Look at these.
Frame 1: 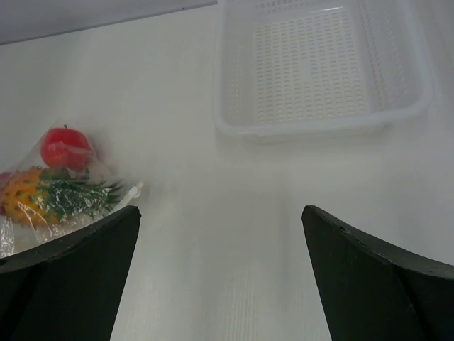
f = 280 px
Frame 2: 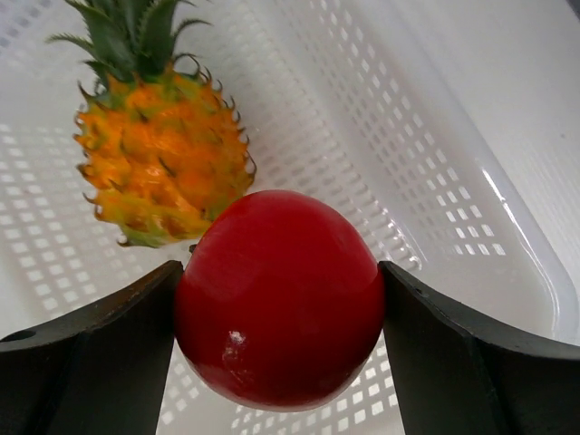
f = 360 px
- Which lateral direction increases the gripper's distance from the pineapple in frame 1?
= right
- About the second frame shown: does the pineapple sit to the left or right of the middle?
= left
